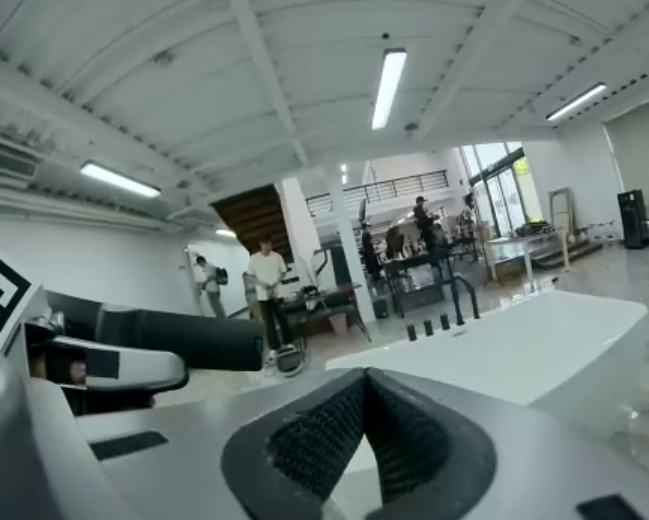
How far from the camera would you say the surface at (x=262, y=120) is? Roughly is fine.
Approximately 2.5 metres
Which lies at a shorter distance from the camera: the surface at (x=448, y=332) or the surface at (x=341, y=206)?
The surface at (x=448, y=332)
How far away does the surface at (x=217, y=74) sit from the point where this was shot? Roughly is fine.
Approximately 1.6 metres
Judge whether the surface at (x=484, y=86) lies more than 0.97 metres away from the camera.
Yes
Could you estimate how far the surface at (x=200, y=182) is from the camera? Roughly is fine.
Approximately 3.4 metres
I want to know how far the surface at (x=544, y=87) is from the camera. Roughly is fine.
Approximately 1.9 metres
